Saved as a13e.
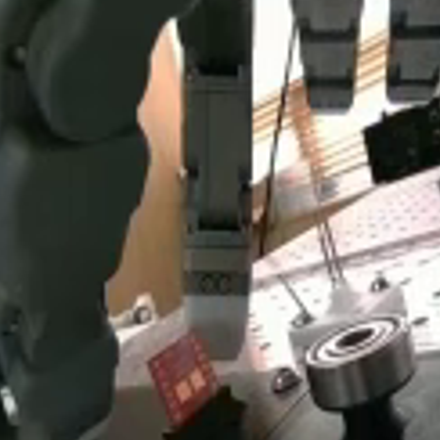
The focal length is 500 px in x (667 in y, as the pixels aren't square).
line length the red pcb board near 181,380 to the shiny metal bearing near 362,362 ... 2.5 inches.
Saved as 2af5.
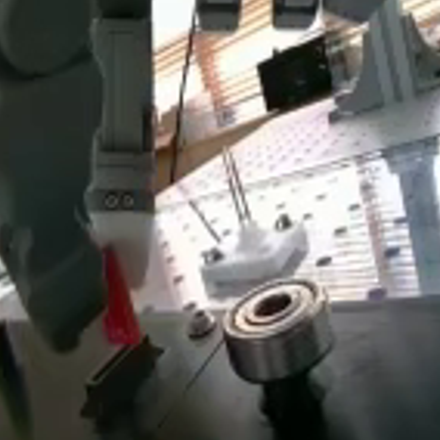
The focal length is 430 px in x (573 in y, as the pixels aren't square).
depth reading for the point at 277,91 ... 104.3 inches.
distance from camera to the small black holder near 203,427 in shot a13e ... 5.5 inches.
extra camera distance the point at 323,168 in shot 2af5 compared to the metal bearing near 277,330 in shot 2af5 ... 8.5 inches.
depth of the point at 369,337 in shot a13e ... 4.2 inches.
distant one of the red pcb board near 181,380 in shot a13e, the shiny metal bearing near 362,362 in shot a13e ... The red pcb board.
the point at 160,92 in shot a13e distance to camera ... 143.6 inches.
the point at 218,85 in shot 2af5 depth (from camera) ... 122.5 inches.
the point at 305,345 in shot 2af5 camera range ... 3.5 inches.
